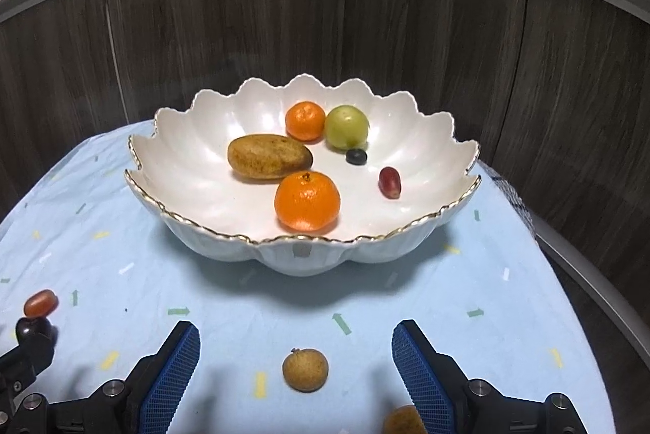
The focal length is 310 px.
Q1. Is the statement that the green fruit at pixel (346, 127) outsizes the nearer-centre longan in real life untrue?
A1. No

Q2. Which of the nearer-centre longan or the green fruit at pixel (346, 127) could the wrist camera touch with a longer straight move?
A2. The green fruit

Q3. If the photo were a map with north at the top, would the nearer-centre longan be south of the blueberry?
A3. Yes

